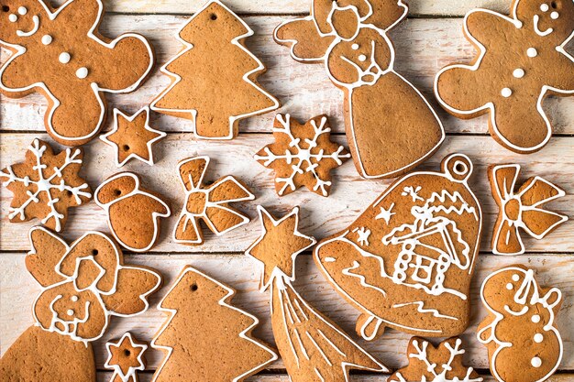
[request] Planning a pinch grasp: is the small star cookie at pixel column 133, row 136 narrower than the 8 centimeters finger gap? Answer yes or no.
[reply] Yes.
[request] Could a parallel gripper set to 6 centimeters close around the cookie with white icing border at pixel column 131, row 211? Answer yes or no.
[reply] Yes.
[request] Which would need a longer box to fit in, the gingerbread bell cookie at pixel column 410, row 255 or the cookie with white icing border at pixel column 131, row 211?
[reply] The gingerbread bell cookie.
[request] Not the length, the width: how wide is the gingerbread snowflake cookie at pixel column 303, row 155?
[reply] 5.3 centimeters or so.
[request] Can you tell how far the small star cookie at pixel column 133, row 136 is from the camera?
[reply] Around 48.5 centimeters.
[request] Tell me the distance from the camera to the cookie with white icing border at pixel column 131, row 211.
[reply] About 48.4 centimeters.
